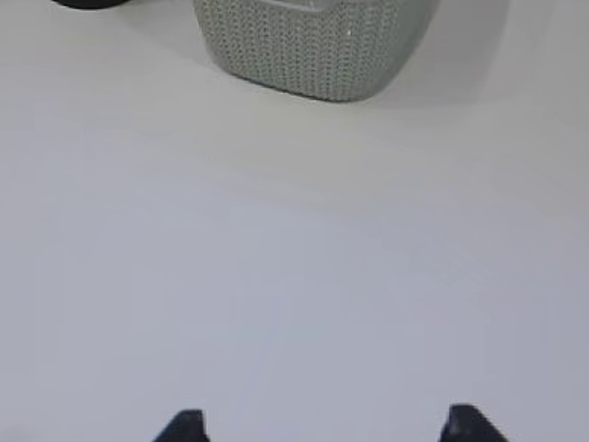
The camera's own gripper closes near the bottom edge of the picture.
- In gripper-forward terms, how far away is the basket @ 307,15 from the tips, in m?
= 0.374
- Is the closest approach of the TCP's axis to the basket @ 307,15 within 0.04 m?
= Yes
